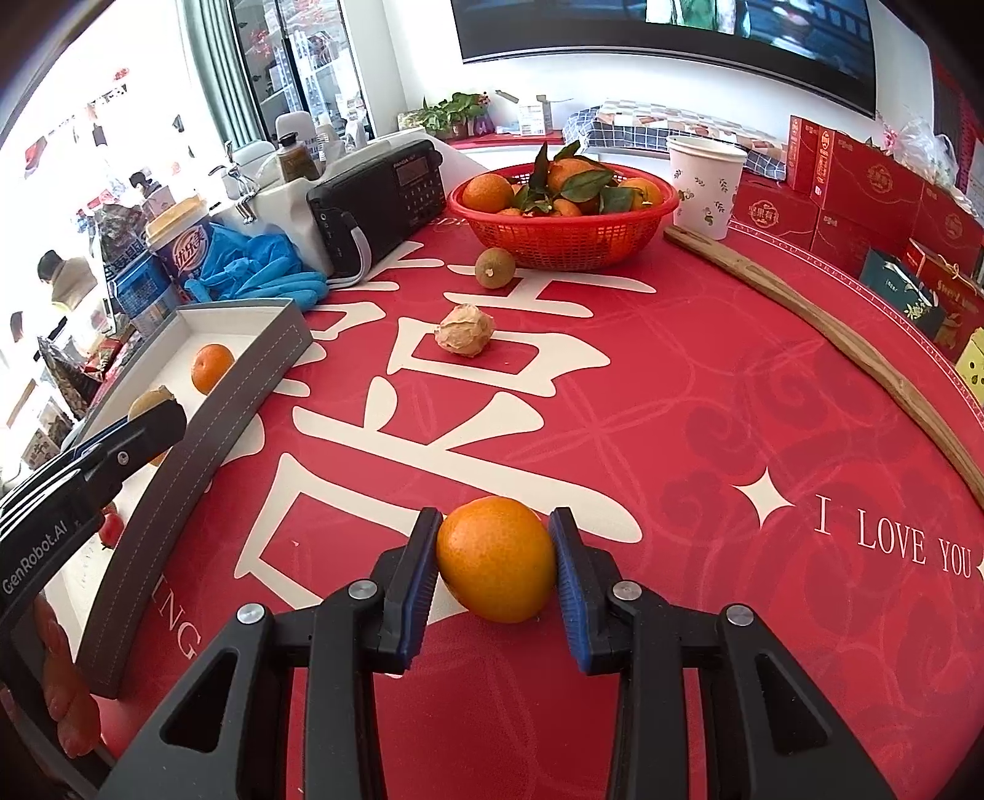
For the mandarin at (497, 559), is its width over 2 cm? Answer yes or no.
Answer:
Yes
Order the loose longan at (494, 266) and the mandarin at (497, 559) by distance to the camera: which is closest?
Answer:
The mandarin
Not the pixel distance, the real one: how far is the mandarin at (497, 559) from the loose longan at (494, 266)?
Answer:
7.2 in
